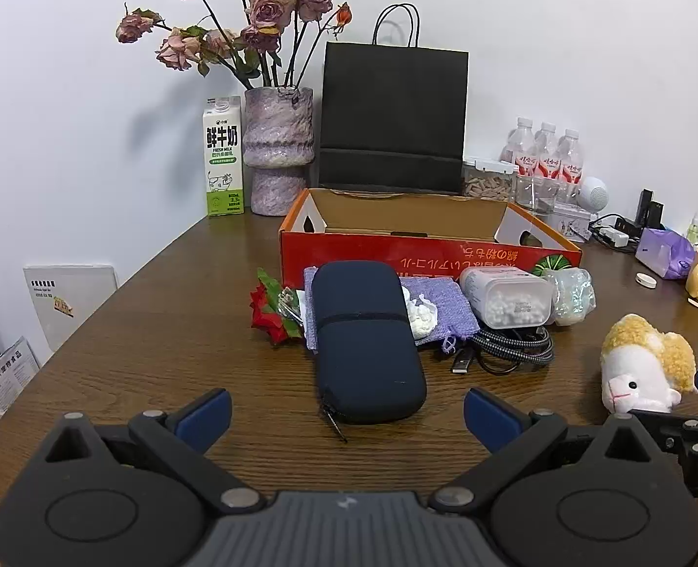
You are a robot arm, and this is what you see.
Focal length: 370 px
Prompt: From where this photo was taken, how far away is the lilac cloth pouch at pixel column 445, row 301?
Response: 31.8 cm, roughly.

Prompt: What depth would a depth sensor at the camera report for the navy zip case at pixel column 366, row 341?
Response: It's 25.3 cm away.

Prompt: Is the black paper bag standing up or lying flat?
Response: The black paper bag is standing upright.

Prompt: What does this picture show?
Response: A robot gripper faces a dark wooden table holding various items, including a zip case, a red box, a black paper bag, a vase of flowers and a plush toy.

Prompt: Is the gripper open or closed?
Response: It is open.

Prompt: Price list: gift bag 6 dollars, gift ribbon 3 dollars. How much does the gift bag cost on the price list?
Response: The gift bag costs 6 dollars.

